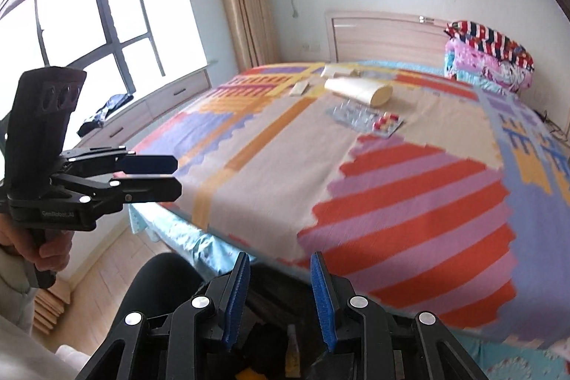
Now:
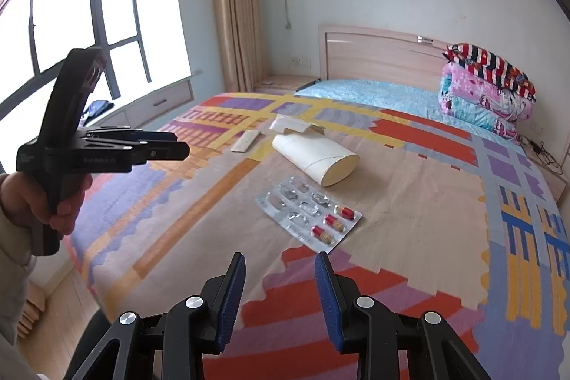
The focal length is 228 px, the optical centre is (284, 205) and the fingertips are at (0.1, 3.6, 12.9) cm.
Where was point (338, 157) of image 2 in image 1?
[379, 86]
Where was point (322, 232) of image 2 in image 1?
[380, 126]
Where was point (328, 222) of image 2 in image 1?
[382, 122]
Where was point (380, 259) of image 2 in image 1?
[424, 140]
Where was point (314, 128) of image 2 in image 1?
[356, 72]
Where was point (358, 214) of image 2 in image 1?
[401, 117]
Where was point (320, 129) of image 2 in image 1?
[360, 74]
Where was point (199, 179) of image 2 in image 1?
[269, 111]
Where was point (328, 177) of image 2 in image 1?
[375, 99]
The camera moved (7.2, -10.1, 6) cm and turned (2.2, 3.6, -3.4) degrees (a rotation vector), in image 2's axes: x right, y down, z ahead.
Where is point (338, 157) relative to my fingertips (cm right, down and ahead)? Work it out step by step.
Same point in image 1: (379, 86)
Lens distortion: too large to triangulate
Estimated depth ≈ 22.5 cm
Right of the camera ≈ 5.6 cm
Down from the camera ≈ -5.0 cm
From the fingertips = (right, down, depth) - fingertips = (5.6, -5.0, 22.5) - (0.1, 3.6, 12.9) = (5.5, -8.6, 9.6) cm
Is that point where the fingertips would close? no
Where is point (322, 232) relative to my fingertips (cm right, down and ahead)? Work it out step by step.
Same point in image 1: (380, 126)
Lens distortion: too large to triangulate
Estimated depth ≈ 19.6 cm
Right of the camera = (x - centre x) × depth / focal length = (322 - 284) × 19.6 / 228 = 3.3 cm
Down from the camera = (y - centre y) × depth / focal length = (232 - 205) × 19.6 / 228 = 2.3 cm
From the fingertips = (right, down, depth) - fingertips = (3.3, 2.3, 19.6) - (0.1, 3.6, 12.9) = (3.2, -1.3, 6.7) cm
Is that point where the fingertips would close? no
